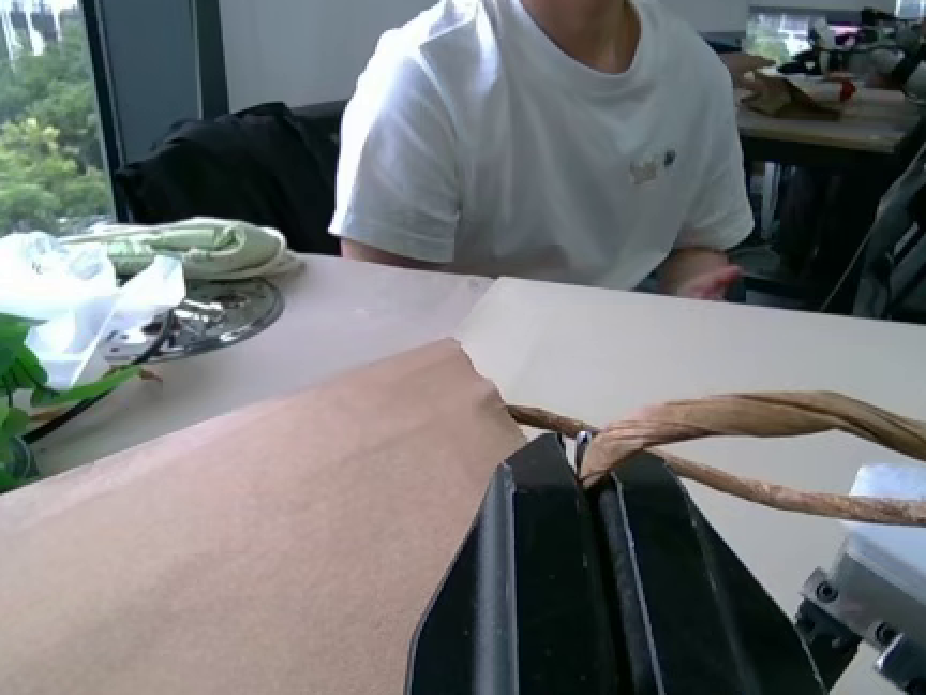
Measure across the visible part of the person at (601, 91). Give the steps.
True span: about 39.5 cm
Edge pixels: (364, 67), (733, 105)
Apparent span = sqrt((733 - 364)^2 + (105 - 67)^2) = 371 px
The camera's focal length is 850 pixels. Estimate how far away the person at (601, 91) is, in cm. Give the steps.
Distance from the camera = focal length * true span / apparent span = 850 * 39.5 / 371 = 90.5 cm
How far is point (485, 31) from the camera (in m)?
0.834
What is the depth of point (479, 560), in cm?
7.1
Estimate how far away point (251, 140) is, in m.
0.861
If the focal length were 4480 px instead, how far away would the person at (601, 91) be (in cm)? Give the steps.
Distance from the camera = focal length * true span / apparent span = 4480 * 39.5 / 371 = 477.0 cm
